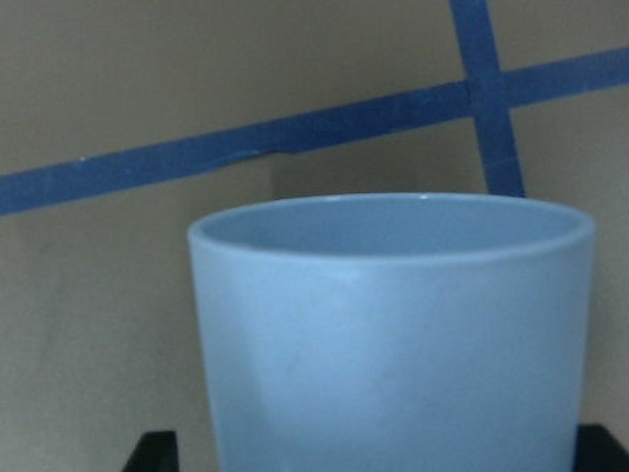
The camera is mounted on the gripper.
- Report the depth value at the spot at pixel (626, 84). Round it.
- 0.17 m.
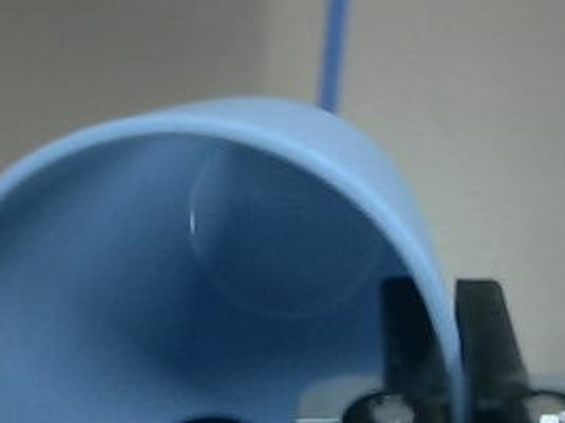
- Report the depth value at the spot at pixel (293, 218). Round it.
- 0.24 m.
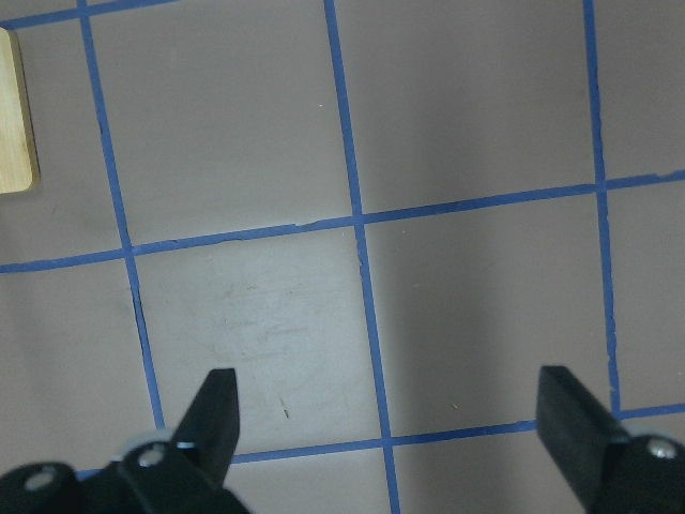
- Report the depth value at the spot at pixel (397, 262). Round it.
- 0.50 m.
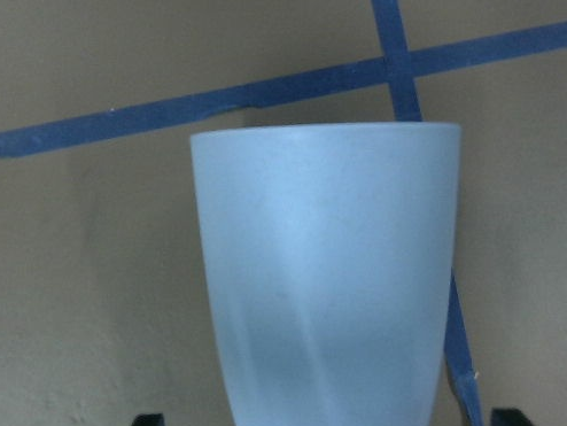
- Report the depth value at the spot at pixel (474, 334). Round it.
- 0.20 m.
